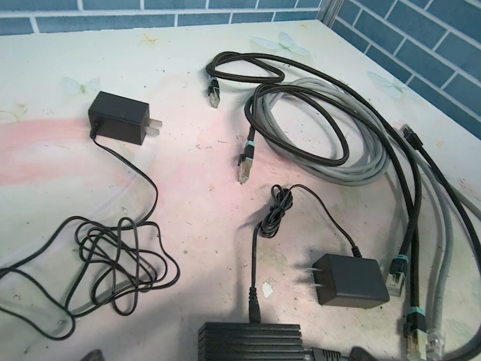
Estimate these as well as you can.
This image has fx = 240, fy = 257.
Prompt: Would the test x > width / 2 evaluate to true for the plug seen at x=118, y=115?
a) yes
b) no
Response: b

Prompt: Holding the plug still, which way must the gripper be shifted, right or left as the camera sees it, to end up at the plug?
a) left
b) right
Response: a

